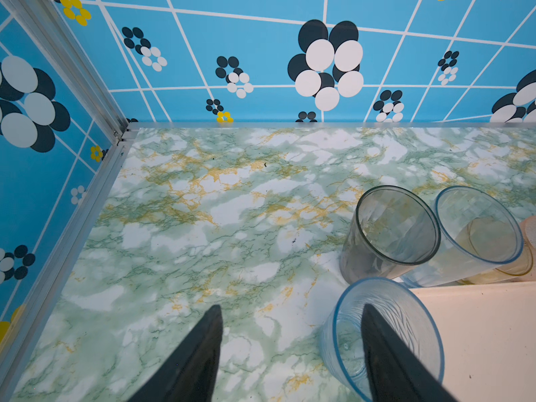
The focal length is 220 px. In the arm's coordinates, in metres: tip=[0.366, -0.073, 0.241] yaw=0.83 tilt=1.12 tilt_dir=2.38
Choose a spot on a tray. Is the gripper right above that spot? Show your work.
Tray: pixel (519, 334)
Going straight down, the gripper lands at: (279, 353)
Error right in the image ≈ 0.312 m
Error up in the image ≈ 0.017 m
Image right, in the arm's axes = (cos(yaw), sin(yaw)) = (cos(0.83), sin(0.83)) = (0.675, 0.738)
Image up, in the arm's axes = (-sin(yaw), cos(yaw)) = (-0.738, 0.675)
Move = error right * image right + error up * image up = 0.312 * (0.675, 0.738) + 0.017 * (-0.738, 0.675) = (0.198, 0.242) m
Target = tip + move = (0.366, -0.073) + (0.198, 0.242) = (0.564, 0.169) m
Length of the move = sqrt(0.198^2 + 0.242^2) = 0.313 m
Lined up (within 0.02 m)? 0.313 >= 0.02, so no
